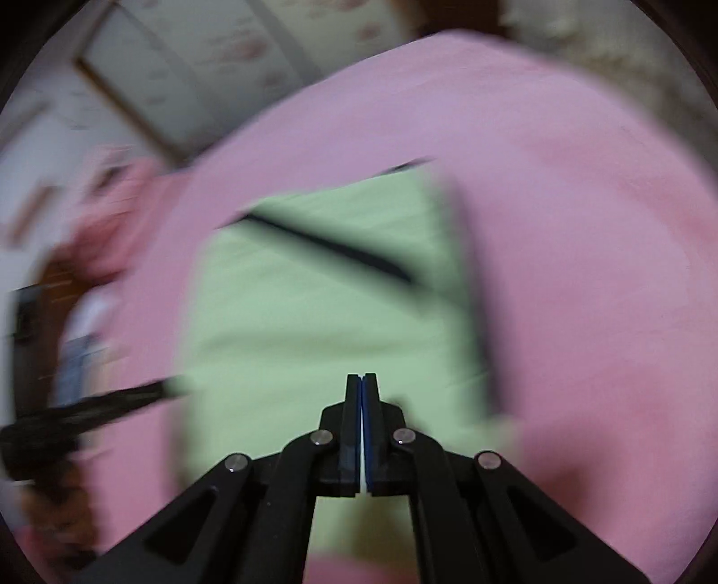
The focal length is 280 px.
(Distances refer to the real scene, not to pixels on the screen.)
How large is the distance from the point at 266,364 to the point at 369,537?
168 mm

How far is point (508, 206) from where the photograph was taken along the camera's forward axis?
0.639ft

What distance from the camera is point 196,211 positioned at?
650mm

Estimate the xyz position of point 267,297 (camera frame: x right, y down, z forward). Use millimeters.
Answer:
(-96, -11, 273)

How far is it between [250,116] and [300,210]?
2.077 meters

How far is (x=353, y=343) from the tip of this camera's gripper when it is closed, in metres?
0.077

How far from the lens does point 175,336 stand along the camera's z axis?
371 mm

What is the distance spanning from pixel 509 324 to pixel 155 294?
0.691 metres

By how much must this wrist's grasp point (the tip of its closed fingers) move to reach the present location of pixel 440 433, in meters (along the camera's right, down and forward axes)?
(0.047, 0.038, 0.019)

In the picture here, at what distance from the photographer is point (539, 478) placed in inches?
4.25

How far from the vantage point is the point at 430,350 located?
176mm

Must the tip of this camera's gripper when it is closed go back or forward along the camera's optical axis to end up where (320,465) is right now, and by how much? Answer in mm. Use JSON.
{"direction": "back", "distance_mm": 57}

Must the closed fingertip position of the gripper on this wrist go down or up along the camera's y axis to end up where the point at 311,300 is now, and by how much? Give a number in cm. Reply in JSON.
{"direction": "up", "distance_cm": 4.4}

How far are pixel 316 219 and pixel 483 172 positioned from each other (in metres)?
0.188

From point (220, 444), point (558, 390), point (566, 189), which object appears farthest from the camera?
point (220, 444)

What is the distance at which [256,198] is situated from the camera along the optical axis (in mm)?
445

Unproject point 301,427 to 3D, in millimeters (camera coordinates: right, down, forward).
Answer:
(-44, 90, 193)

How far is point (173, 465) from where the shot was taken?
0.245m

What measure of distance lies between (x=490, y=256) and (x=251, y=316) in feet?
0.759

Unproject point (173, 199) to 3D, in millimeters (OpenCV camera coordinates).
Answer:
(-928, -542, 1063)

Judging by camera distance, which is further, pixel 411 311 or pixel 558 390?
pixel 411 311

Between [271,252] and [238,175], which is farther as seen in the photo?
[238,175]

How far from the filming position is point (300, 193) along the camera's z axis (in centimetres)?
35.8

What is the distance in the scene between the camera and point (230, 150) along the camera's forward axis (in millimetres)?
874

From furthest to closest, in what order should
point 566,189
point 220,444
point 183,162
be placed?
point 183,162
point 220,444
point 566,189

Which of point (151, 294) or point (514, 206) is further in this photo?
point (151, 294)

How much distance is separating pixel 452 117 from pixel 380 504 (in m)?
0.431
